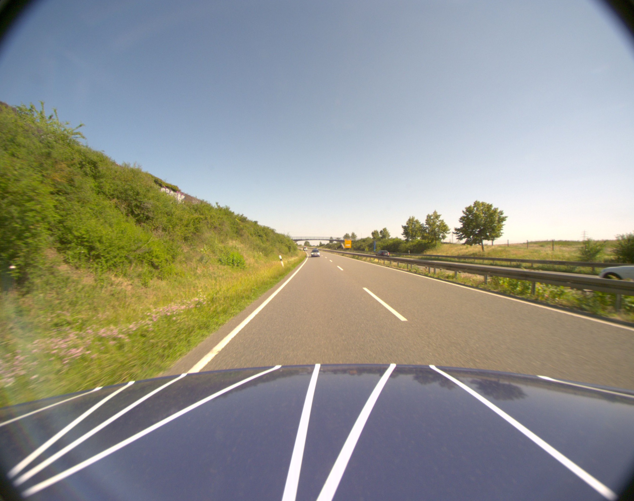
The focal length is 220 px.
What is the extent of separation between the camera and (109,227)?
929 cm

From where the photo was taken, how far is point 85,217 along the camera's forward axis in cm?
733

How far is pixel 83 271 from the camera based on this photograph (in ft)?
23.3

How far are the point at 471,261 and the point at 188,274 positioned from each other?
2798 cm

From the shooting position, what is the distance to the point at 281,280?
12270 mm

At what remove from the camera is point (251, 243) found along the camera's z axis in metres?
29.8

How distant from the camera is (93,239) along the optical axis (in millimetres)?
7167

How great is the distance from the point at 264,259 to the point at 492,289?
2303cm

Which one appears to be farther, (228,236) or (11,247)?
(228,236)

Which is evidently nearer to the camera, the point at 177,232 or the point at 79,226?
the point at 79,226

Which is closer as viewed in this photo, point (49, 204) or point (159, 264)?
point (49, 204)

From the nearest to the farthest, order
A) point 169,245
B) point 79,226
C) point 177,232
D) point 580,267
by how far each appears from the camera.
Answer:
point 79,226 < point 169,245 < point 177,232 < point 580,267

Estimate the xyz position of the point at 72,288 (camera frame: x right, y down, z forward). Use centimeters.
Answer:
(-691, 99, 625)

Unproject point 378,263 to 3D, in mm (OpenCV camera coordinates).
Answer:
(6375, 1153, 23713)

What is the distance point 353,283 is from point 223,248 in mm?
13080

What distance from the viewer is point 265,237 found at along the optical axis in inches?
1809

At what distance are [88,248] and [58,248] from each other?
996 millimetres

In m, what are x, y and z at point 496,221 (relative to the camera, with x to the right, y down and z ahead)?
(22.71, -4.01, 28.35)

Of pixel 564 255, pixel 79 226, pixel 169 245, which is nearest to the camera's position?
pixel 79 226

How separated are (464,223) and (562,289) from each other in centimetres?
3126

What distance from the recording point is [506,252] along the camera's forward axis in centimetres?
2871

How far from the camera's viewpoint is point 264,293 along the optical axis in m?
8.72

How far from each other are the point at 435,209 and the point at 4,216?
51.2 m
